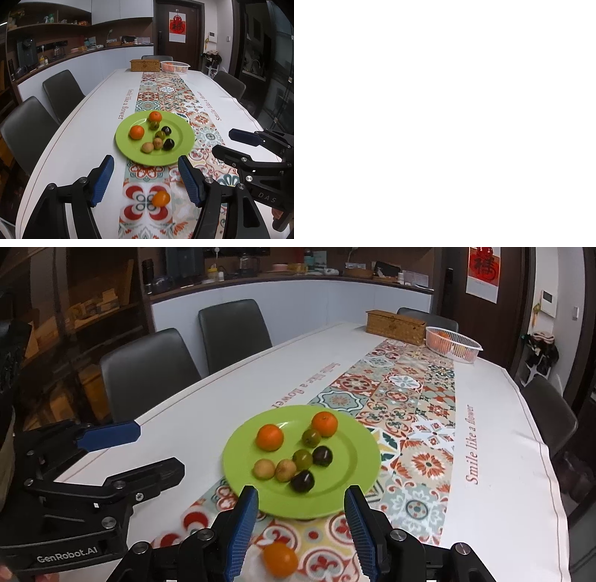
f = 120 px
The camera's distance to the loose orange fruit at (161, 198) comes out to 18 cm.
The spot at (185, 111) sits 45 cm from the camera.
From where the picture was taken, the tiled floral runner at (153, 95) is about 56 cm away.
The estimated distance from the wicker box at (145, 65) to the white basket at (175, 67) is 25 cm.
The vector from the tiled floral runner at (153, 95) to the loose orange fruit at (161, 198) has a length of 46 cm.
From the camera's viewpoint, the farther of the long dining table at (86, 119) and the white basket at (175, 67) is the white basket.
